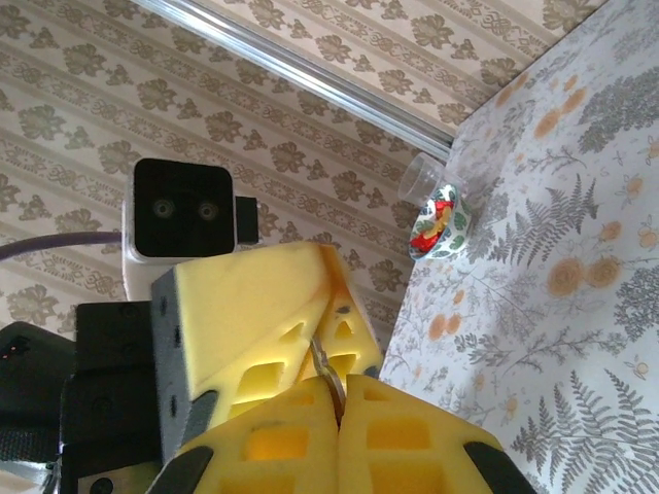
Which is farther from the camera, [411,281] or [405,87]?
[405,87]

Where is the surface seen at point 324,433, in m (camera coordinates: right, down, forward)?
(-0.001, 0.031, 0.067)

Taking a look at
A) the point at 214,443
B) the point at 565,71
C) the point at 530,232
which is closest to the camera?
the point at 214,443

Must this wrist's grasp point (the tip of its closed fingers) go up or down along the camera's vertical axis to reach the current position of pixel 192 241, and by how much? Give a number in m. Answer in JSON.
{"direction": "up", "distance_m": 0.038}

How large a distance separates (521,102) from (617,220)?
326mm

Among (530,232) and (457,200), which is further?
(457,200)

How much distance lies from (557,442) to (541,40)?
1.832ft

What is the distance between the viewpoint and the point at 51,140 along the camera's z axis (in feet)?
2.278

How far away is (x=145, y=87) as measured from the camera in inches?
29.67

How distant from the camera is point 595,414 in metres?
0.295

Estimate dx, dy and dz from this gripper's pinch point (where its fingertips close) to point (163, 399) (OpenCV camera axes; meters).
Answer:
(-0.049, 0.008, 0.019)

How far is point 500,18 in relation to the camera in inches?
23.10

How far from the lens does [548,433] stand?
1.067ft

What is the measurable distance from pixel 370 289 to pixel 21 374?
25.74 inches

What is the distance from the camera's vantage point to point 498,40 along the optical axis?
2.039 feet

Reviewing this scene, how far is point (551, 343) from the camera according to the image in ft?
1.186

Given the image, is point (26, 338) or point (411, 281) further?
point (411, 281)

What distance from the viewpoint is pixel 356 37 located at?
0.719 m

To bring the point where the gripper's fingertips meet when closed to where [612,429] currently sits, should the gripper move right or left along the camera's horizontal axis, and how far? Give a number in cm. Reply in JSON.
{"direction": "right", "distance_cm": 19.5}

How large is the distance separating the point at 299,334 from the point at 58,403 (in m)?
0.148

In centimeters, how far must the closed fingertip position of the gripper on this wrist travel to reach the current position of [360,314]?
2.0

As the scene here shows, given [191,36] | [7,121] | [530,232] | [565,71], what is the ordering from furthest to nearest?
[191,36]
[7,121]
[565,71]
[530,232]

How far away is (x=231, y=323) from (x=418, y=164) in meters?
0.630

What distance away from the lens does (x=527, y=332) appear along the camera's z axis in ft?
1.295

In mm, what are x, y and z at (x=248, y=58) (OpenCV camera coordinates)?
(-170, -383, 812)

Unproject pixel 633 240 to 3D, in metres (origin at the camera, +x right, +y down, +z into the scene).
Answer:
(0.247, -0.005, 0.326)

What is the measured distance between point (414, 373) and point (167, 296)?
1.692 ft
